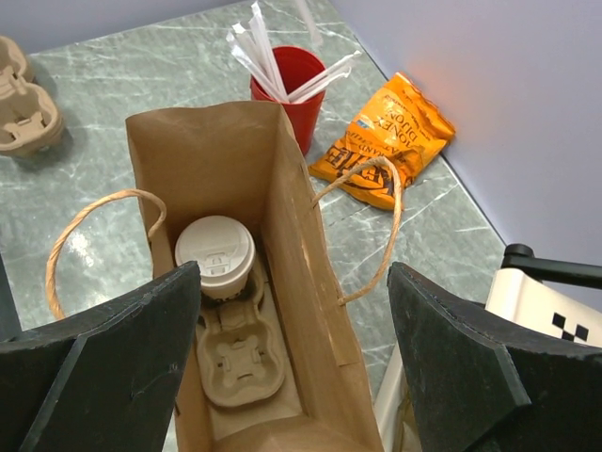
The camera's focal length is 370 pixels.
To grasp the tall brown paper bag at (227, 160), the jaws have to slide left.
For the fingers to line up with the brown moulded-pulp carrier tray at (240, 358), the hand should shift 0.088 m left.
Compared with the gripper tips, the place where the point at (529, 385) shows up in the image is lower.
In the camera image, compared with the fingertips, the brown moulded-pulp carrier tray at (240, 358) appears lower.
